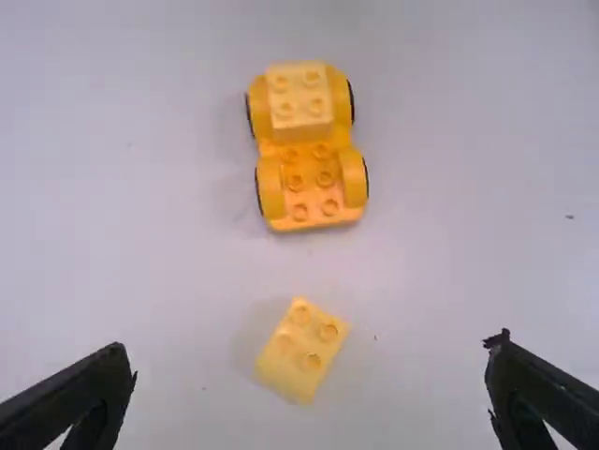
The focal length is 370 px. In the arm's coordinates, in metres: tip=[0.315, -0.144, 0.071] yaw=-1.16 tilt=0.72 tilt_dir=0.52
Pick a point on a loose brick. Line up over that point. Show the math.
Loose brick: pixel (301, 351)
Going straight down, the gripper lands at: (326, 344)
Offset right in the image ≈ -0.012 m
Offset up in the image ≈ -0.003 m
Image right, in the arm's axes = (cos(yaw), sin(yaw)) = (cos(-1.16), sin(-1.16)) = (0.399, -0.917)
Image up, in the arm's axes = (-sin(yaw), cos(yaw)) = (0.917, 0.399)
Move = offset right × image right + offset up × image up = -0.012 × (0.399, -0.917) + (-0.003) × (0.917, 0.399) = (-0.008, 0.010) m
New position = tip + move = (0.315, -0.144) + (-0.008, 0.010) = (0.307, -0.134) m
Length of the move = √((-0.008)² + 0.010²) = 0.013 m
Lined up before moving (within 0.02 m)? 0.013 < 0.02, so yes
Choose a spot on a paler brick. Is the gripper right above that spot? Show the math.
Paler brick: pixel (299, 98)
Going straight down, the gripper lands at: (326, 344)
Offset right in the image ≈ -0.011 m
Offset up in the image ≈ 0.123 m
Image right, in the arm's axes = (cos(yaw), sin(yaw)) = (cos(-1.16), sin(-1.16)) = (0.399, -0.917)
Image up, in the arm's axes = (-sin(yaw), cos(yaw)) = (0.917, 0.399)
Move = offset right × image right + offset up × image up = -0.011 × (0.399, -0.917) + 0.123 × (0.917, 0.399) = (0.108, 0.059) m
New position = tip + move = (0.315, -0.144) + (0.108, 0.059) = (0.423, -0.085) m
Length of the move = √(0.108² + 0.059²) = 0.123 m
Lined up (within 0.02 m)? 0.123 ≥ 0.02, so no
